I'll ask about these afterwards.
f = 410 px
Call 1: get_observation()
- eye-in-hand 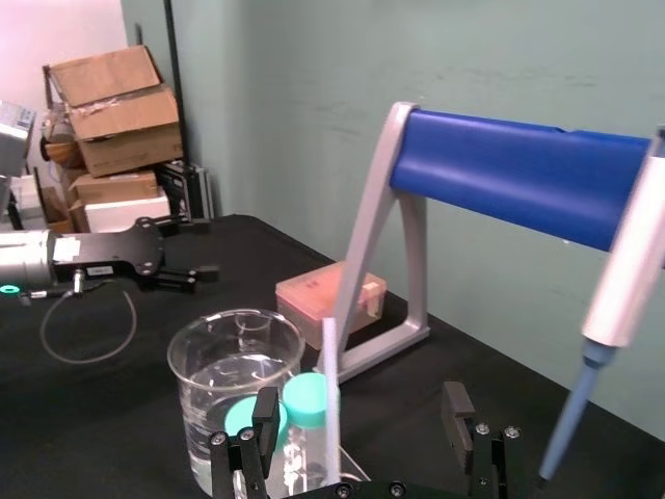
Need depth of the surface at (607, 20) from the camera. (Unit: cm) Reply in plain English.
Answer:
The surface at (607, 20) is at a depth of 53.8 cm.
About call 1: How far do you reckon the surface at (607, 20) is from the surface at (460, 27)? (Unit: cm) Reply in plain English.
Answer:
The straight-line distance between the surface at (607, 20) and the surface at (460, 27) is 23.1 cm.
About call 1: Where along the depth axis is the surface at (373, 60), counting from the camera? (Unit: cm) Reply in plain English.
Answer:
The depth of the surface at (373, 60) is 87.2 cm.
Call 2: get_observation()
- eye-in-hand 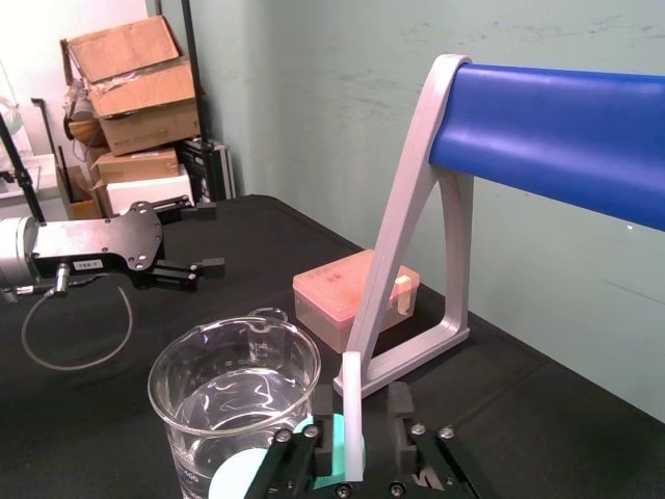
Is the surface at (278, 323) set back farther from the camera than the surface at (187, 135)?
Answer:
Nope
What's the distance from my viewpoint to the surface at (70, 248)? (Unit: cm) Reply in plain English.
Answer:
The depth at the surface at (70, 248) is 33.4 cm.
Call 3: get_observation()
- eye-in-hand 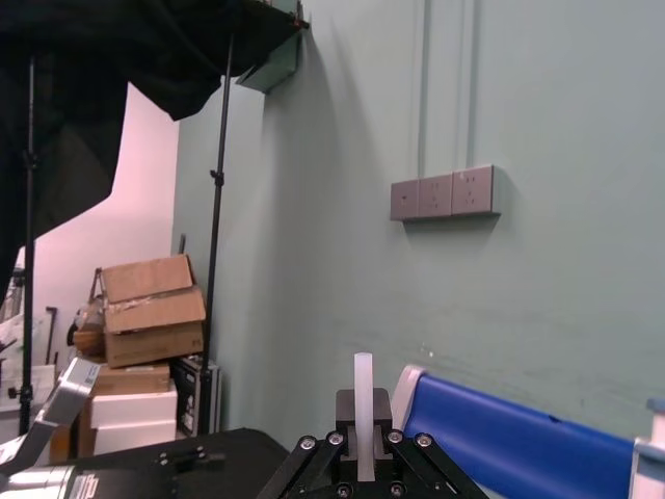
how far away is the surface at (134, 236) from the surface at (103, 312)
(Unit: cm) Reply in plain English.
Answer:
The distance of the surface at (103, 312) from the surface at (134, 236) is about 91.4 cm.
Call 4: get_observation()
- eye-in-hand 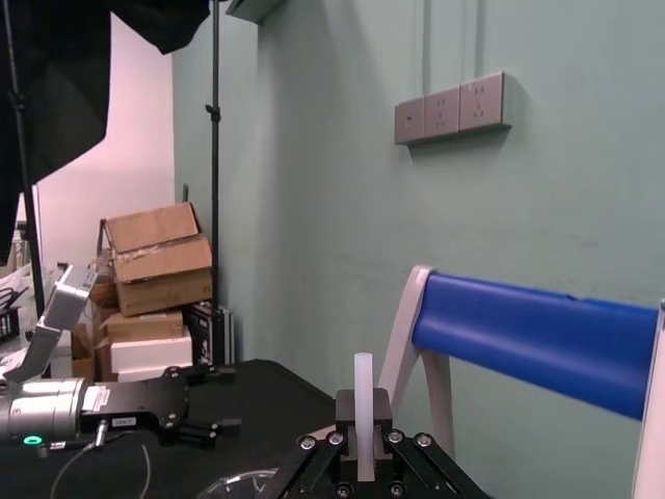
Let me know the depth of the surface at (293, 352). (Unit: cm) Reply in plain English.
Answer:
The z-distance from the camera to the surface at (293, 352) is 139.9 cm.
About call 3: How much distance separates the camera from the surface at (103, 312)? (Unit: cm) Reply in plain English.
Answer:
Relative to the camera, the surface at (103, 312) sits at a depth of 168.0 cm.
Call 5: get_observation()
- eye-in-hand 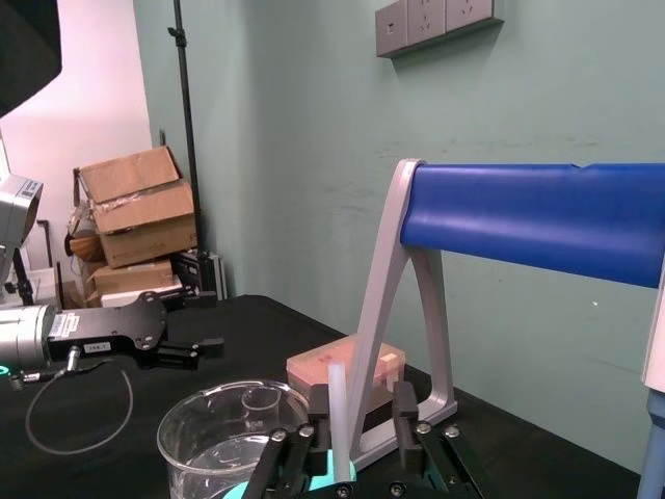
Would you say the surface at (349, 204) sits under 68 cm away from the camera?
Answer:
Nope
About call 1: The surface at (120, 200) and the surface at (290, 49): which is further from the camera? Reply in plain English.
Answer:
Given the surface at (120, 200) and the surface at (290, 49), the farther one from the lens is the surface at (120, 200).
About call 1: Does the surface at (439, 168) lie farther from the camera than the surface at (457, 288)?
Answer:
Nope
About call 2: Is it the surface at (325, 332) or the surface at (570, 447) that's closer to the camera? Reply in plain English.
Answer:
Out of the surface at (325, 332) and the surface at (570, 447), closest to the camera is the surface at (570, 447).
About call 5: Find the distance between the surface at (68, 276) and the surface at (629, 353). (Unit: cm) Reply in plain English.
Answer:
Straight-line distance, the surface at (68, 276) to the surface at (629, 353): 260.1 cm.
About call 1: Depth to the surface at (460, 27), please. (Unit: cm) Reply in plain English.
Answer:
Along the camera's viewing axis, the surface at (460, 27) is 69.8 cm out.
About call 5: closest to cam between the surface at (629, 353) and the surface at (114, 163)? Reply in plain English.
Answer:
Looking at the surface at (629, 353) and the surface at (114, 163), what sits nearer the lens is the surface at (629, 353).
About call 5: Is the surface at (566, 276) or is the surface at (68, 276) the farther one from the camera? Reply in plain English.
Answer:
Measured from the camera, the farther of the surface at (566, 276) and the surface at (68, 276) is the surface at (68, 276).
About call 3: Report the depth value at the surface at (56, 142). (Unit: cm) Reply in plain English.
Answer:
The picture puts the surface at (56, 142) at a depth of 114.0 cm.
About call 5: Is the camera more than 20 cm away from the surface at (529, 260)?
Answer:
Yep
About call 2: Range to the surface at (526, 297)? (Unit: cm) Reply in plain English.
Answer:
Seen from the camera, the surface at (526, 297) lies at a depth of 72.7 cm.
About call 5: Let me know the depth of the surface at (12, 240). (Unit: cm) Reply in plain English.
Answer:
In camera coordinates, the surface at (12, 240) has a depth of 29.7 cm.
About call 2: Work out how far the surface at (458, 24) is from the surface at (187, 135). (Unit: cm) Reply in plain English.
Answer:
The surface at (458, 24) and the surface at (187, 135) are 134.5 cm apart.
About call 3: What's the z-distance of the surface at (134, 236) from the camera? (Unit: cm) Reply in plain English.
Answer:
The picture puts the surface at (134, 236) at a depth of 248.0 cm.
